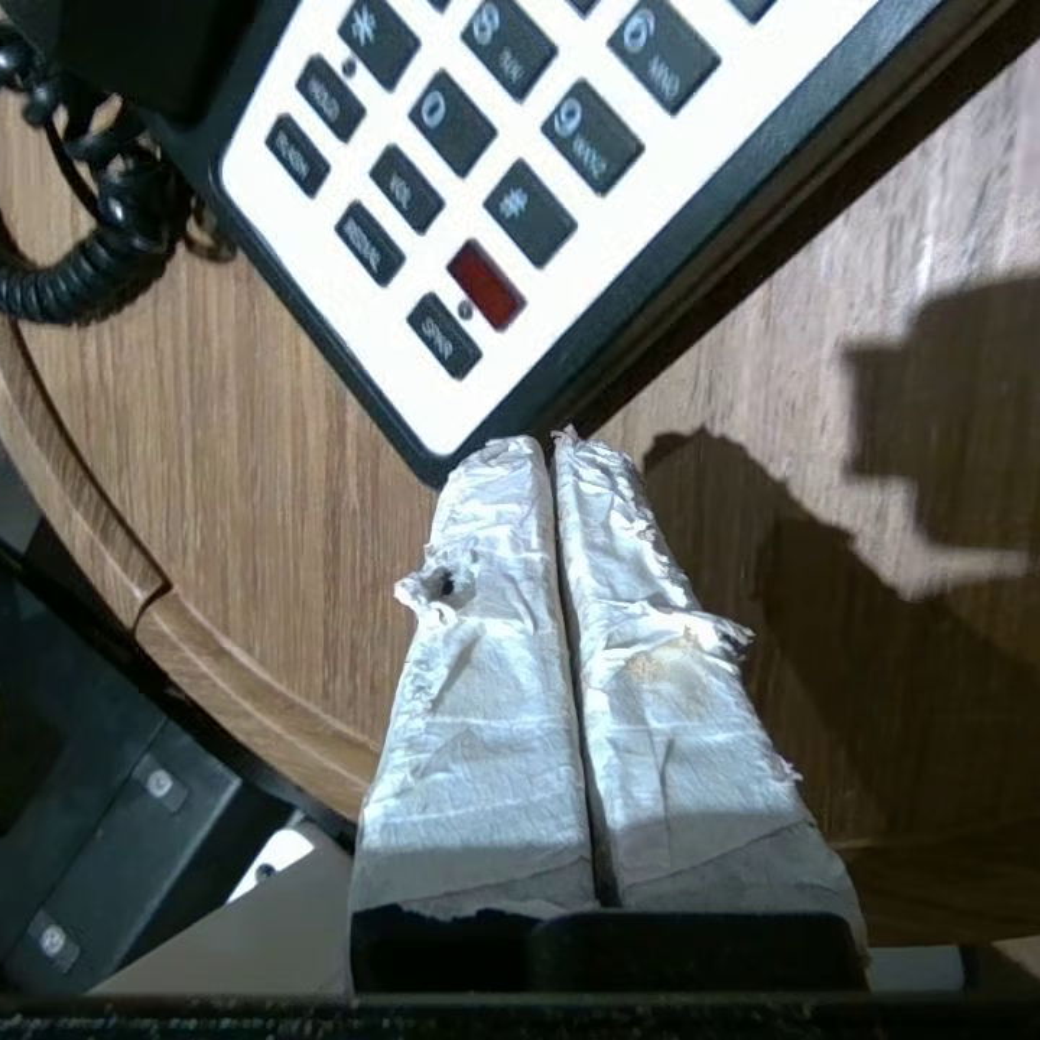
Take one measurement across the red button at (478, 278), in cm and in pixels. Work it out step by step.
Physical size ≈ 1.4 cm
Edges: (458, 255), (512, 317)
Size in the image = sqrt((512 - 458)^2 + (317 - 255)^2) = 82 px
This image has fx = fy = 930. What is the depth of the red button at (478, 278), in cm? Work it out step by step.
Distance = focal length * physical size / size in the image = 930 * 1.4 / 82 = 15.9 cm
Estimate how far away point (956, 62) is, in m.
0.150
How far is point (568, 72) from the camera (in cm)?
13.8
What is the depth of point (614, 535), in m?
0.103
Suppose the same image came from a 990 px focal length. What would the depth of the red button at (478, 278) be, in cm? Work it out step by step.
Distance = focal length * physical size / size in the image = 990 * 1.4 / 82 = 16.9 cm
